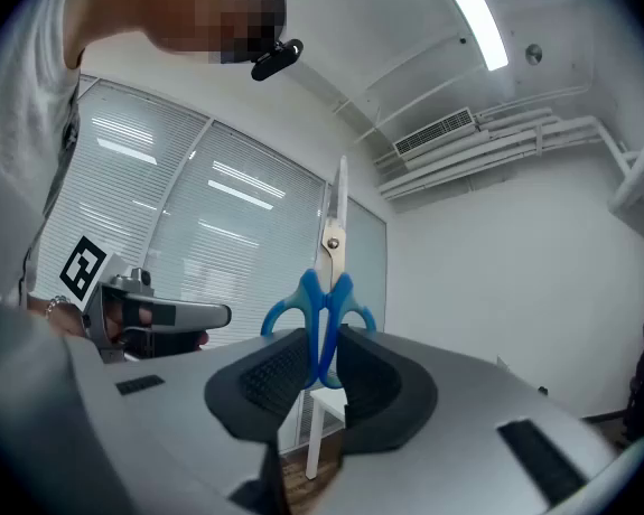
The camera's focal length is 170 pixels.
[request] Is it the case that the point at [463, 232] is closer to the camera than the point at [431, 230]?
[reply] yes
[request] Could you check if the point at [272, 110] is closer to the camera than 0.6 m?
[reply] no
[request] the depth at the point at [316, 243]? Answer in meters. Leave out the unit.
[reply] 1.35
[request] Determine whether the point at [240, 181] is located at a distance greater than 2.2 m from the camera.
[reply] no
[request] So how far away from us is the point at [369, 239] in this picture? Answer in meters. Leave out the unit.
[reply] 1.83
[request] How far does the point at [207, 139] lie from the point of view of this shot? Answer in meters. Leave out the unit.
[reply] 0.85
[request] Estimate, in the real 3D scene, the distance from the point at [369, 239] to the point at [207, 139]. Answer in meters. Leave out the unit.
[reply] 1.72
